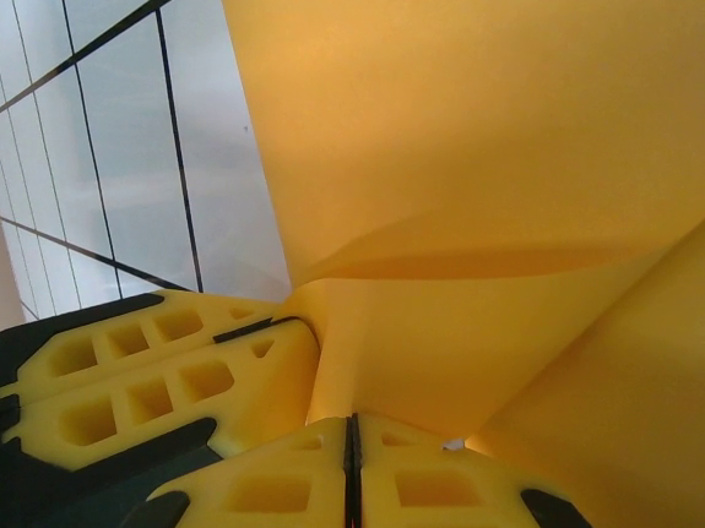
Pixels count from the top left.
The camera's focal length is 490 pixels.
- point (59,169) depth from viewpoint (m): 0.289
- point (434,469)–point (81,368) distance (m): 0.087
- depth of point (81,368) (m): 0.112
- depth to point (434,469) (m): 0.069
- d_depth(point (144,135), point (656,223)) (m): 0.120
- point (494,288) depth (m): 0.072
